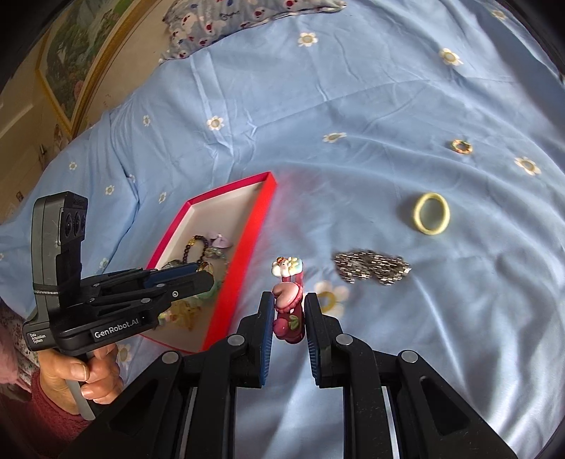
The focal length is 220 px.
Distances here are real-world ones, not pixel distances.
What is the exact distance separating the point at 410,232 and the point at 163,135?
2.397 ft

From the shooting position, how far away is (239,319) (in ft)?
0.668

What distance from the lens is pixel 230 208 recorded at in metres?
0.366

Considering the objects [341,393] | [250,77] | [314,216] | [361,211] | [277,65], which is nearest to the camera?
[341,393]

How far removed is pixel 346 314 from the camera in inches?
6.44

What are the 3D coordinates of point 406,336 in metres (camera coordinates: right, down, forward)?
(0.084, 0.066, 0.126)

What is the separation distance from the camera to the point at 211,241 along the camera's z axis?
0.315 m

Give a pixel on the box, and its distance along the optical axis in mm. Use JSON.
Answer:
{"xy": [244, 254], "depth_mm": 251}

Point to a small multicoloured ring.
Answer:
(462, 146)

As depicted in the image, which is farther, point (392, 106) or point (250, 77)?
point (250, 77)

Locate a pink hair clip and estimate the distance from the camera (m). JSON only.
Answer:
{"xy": [289, 311], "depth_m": 0.113}

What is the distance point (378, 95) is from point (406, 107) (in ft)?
0.214

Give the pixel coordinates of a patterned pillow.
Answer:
(226,21)

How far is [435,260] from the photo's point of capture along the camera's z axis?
15.1cm

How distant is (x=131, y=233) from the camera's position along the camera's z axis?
0.644 m

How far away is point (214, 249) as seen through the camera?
11.48 inches

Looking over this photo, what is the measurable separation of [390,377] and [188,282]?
15.9 cm

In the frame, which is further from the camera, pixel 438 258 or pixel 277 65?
pixel 277 65

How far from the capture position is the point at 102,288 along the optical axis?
141 mm

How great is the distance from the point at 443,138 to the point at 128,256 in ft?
2.595

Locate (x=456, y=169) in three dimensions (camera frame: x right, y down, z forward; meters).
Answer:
(0.191, -0.083, 0.180)
